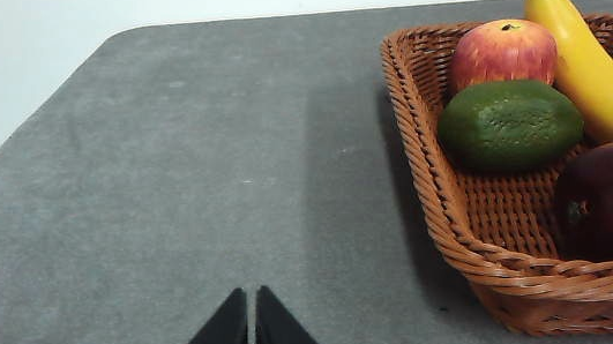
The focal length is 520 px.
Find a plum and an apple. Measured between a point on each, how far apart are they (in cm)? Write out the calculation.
Plum: at (588, 202), depth ≈ 26.8 cm
Apple: at (503, 52), depth ≈ 36.9 cm
Gap in the image plane ≈ 10.0 cm
Depth gap = 36.9 - 26.8 = 10.1 cm
Distance = √(gap in the image plane² + depth gap²) = √(10.0² + 10.1²) = 14.2 cm
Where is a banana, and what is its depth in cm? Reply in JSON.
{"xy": [567, 38], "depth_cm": 36.9}
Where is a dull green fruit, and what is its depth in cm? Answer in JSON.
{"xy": [509, 125], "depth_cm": 32.8}
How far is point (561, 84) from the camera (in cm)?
36.5
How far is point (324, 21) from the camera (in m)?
0.740
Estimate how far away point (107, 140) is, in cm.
50.3
